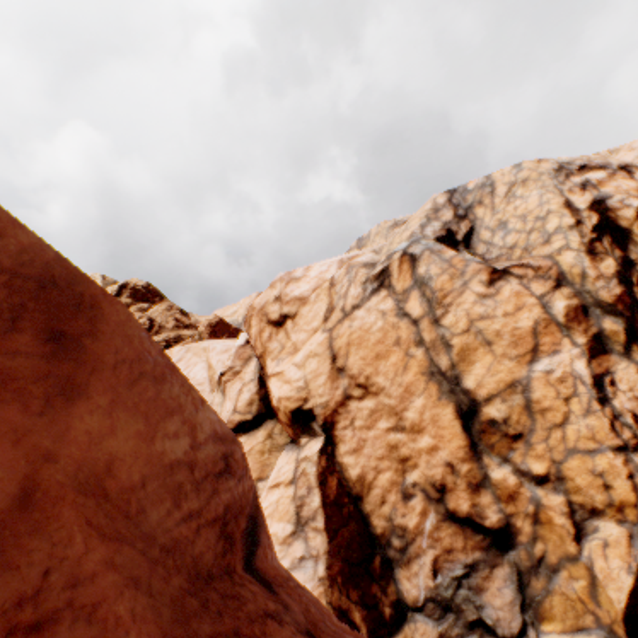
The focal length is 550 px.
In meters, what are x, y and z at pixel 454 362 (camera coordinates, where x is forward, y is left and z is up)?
(19.00, -4.84, -1.61)

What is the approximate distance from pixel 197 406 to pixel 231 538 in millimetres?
824

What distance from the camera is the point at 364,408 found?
20631 mm

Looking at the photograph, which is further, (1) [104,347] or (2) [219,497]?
(2) [219,497]

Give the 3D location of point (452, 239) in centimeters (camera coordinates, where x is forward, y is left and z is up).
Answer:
(2164, -529, 296)

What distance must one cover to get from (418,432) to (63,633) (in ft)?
60.4

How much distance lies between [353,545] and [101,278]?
55.2 metres

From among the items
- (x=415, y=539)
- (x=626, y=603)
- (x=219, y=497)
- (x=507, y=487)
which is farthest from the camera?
(x=415, y=539)

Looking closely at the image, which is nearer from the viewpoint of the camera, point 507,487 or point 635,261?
point 507,487

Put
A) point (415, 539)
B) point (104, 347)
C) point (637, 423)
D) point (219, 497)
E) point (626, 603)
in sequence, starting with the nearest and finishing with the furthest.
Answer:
point (104, 347)
point (219, 497)
point (626, 603)
point (637, 423)
point (415, 539)

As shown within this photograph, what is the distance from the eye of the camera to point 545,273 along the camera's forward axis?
18800 mm

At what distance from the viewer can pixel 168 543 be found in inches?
99.8

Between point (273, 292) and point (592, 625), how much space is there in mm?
18564

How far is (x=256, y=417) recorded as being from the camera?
2667 cm

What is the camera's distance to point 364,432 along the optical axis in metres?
20.4

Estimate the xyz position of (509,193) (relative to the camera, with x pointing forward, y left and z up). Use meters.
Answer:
(21.74, -7.48, 4.74)

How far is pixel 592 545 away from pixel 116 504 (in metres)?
17.0

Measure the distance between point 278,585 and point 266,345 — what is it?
22.7 meters

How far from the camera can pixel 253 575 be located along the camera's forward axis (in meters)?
3.28

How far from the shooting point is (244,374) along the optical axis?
29074mm

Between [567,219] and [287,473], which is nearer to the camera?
[567,219]

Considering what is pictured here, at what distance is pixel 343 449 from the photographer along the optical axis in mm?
20512

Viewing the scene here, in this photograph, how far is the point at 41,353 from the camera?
221 cm
